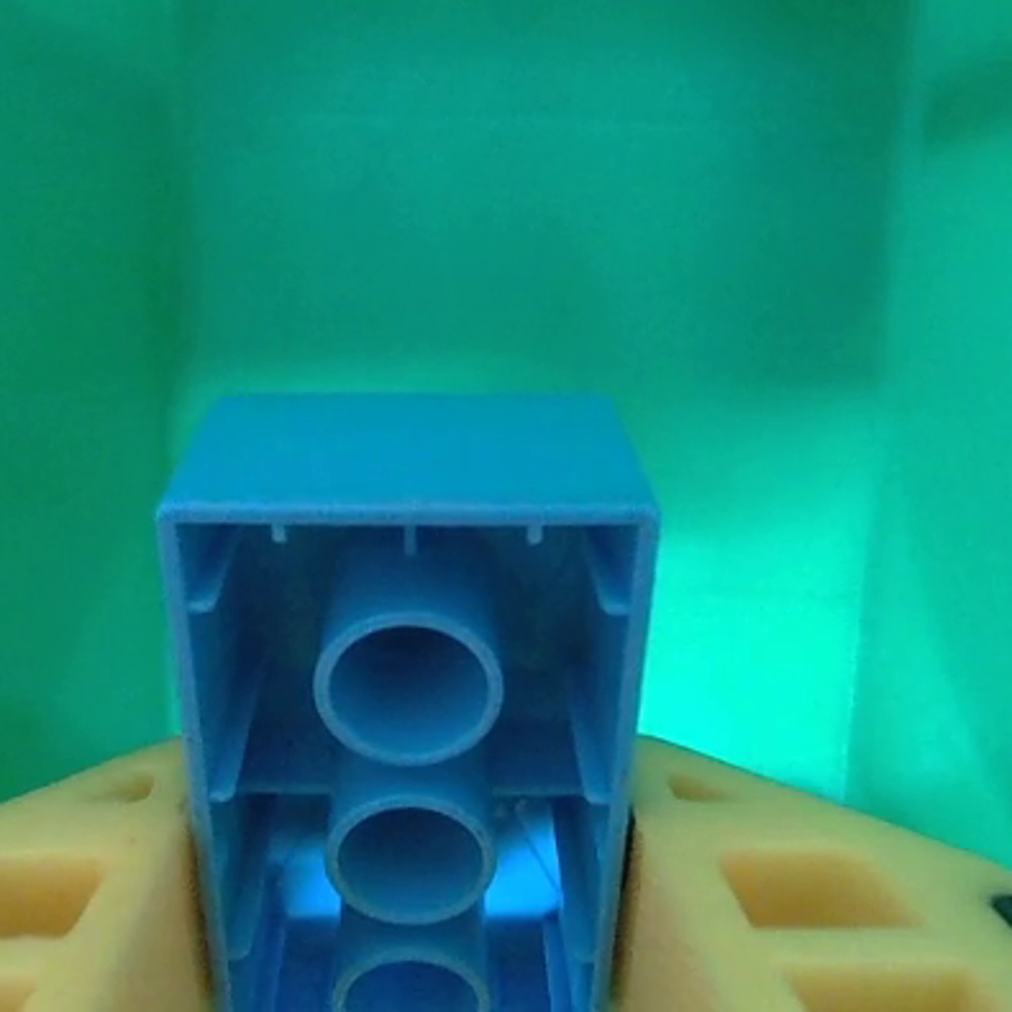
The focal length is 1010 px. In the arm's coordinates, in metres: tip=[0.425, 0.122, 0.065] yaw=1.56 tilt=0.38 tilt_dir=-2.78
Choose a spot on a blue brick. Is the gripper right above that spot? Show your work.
Blue brick: at (408, 680)
Spot straight below the gripper: (414, 788)
Gap right in the image ≈ 0.001 m
Gap up in the image ≈ 0.016 m
Image right, in the arm's axes = (cos(yaw), sin(yaw)) = (cos(1.56), sin(1.56)) = (0.011, 1.000)
Image up, in the arm's axes = (-sin(yaw), cos(yaw)) = (-1.000, 0.011)
Move = gap right * image right + gap up * image up = 0.001 * (0.011, 1.000) + 0.016 * (-1.000, 0.011) = (-0.016, 0.001) m
Goal = tip + move = (0.425, 0.122) + (-0.016, 0.001) = (0.409, 0.123) m
Length of the move = sqrt((-0.016)^2 + 0.001^2) = 0.016 m
Lined up (within 0.02 m)? 0.016 < 0.02, so yes
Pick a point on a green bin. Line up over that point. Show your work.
Green bin: at (536, 119)
Spot straight below the gripper: (414, 788)
Gap right in the image ≈ 0.009 m
Gap up in the image ≈ 0.070 m
Image right, in the arm's axes = (cos(yaw), sin(yaw)) = (cos(1.56), sin(1.56)) = (0.011, 1.000)
Image up, in the arm's axes = (-sin(yaw), cos(yaw)) = (-1.000, 0.011)
Move = gap right * image right + gap up * image up = 0.009 * (0.011, 1.000) + 0.070 * (-1.000, 0.011) = (-0.070, 0.010) m
Goal = tip + move = (0.425, 0.122) + (-0.070, 0.010) = (0.355, 0.132) m
Length of the move = sqrt((-0.070)^2 + 0.010^2) = 0.071 m
Lined up to begin with (within 0.02 m)? 0.071 >= 0.02, so no
